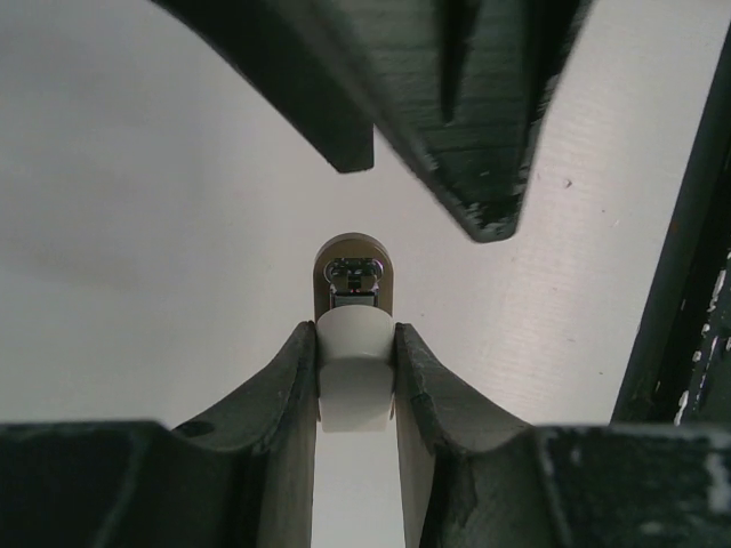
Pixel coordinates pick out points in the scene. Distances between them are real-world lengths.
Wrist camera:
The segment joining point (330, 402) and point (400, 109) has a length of 81 mm.
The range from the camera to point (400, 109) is 90 mm.
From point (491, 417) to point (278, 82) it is 123 mm.
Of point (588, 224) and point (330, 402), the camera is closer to point (330, 402).
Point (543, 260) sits 299 mm from the camera.
